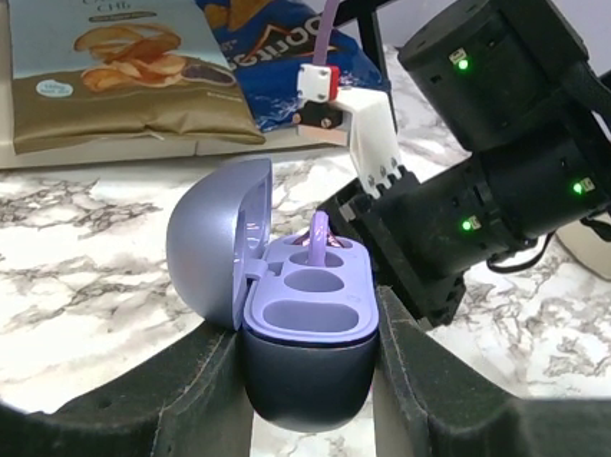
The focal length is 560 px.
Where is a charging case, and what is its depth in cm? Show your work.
Position in the image: (304, 320)
Opposite edges: (209, 176), (361, 406)
Size in the image = sqrt((361 - 209)^2 + (406 - 176)^2) = 276 px
Real size ≈ 5.5 cm
Depth = focal length * real size / size in the image = 560 * 5.5 / 276 = 11.2 cm
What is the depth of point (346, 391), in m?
0.106
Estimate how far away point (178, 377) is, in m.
0.088
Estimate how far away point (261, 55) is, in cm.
59.3
